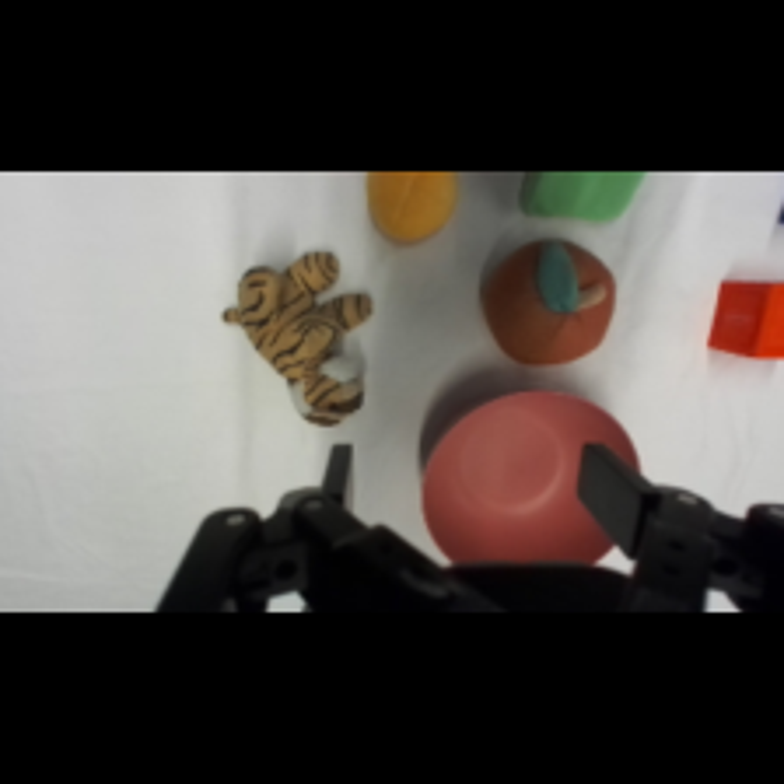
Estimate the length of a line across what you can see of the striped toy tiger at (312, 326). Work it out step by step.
Physical size ≈ 11.6 cm
Edges: (263, 266), (363, 388)
Size in pixels = √((363 − 263)² + (388 − 266)²) = 158 px
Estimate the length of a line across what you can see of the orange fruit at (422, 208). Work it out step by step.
Physical size ≈ 6.0 cm
Edges: (369, 208), (453, 208)
Size in pixels = 453 − 369 = 84 px
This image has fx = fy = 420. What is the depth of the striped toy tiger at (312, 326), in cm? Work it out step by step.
Depth = focal length × physical size ÷ size in pixels = 420 × 11.6 ÷ 158 = 30.8 cm
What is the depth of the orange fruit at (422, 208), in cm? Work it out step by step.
Depth = focal length × physical size ÷ size in pixels = 420 × 6.0 ÷ 84 = 30.0 cm
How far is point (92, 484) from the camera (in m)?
0.418
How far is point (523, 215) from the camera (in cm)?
34.3
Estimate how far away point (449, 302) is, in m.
0.364
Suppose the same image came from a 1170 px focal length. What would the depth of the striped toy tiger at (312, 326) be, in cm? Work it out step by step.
Depth = focal length × physical size ÷ size in pixels = 1170 × 11.6 ÷ 158 = 85.9 cm
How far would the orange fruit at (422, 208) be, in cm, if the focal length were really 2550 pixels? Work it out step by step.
Depth = focal length × physical size ÷ size in pixels = 2550 × 6.0 ÷ 84 = 182.1 cm
